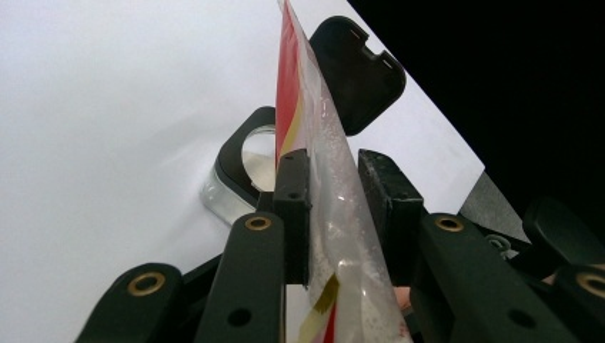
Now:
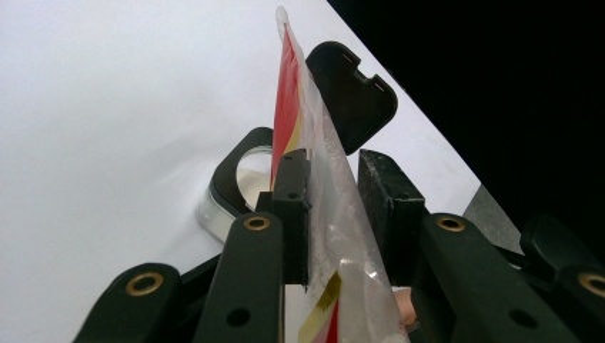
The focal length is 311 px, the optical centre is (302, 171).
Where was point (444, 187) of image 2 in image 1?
[448, 171]
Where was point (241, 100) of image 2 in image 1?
[244, 81]
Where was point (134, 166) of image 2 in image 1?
[138, 147]
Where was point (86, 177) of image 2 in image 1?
[89, 158]
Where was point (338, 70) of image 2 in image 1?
[346, 47]
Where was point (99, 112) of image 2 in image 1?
[100, 92]
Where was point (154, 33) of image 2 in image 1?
[155, 12]
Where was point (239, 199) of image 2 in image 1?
[245, 178]
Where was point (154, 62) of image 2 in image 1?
[155, 41]
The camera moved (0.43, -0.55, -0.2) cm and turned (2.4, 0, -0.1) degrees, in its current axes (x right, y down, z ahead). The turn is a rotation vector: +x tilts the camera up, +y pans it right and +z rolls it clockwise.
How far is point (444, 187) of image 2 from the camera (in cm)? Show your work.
Same point in image 1: (448, 171)
Lens distortion: small
With the camera's turn undone = (448, 171) rotated by (-2.4, 0, 0.1) degrees = (448, 184)
Shift in x = 448 − 444 = 4 px, too small to triangulate
Estimated depth ≈ 44.2 cm
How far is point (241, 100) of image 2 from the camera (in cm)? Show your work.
Same point in image 1: (244, 81)
Lens distortion: small
With the camera's turn undone = (244, 81) rotated by (-2.4, 0, 0.1) degrees = (245, 95)
Shift in y = 95 − 100 = -5 px, too small to triangulate
Estimated depth ≈ 34.8 cm
